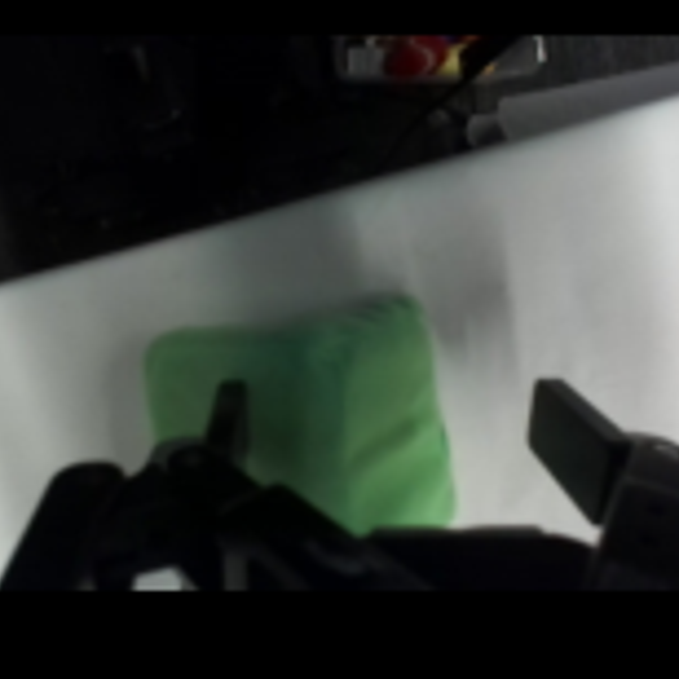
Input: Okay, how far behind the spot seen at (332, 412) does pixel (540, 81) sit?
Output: My estimate is 100 centimetres.
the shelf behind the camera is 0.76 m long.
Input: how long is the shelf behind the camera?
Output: 0.76 m
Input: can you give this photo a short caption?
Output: a robot gripper hovers over a soft-looking green object on a pale surface.
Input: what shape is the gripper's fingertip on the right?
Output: it's a rectangular block.
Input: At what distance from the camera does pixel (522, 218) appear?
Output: Roughly 20 centimetres.
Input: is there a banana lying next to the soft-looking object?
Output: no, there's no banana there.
